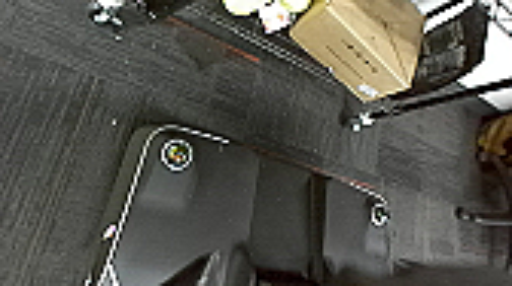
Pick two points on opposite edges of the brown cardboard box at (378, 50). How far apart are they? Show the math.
True span ~ 31.3 cm
Edges: (306, 50), (419, 50)
Apparent span = 419 - 306 = 113 px
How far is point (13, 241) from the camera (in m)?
0.567
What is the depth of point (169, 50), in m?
0.767
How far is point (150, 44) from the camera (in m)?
0.744
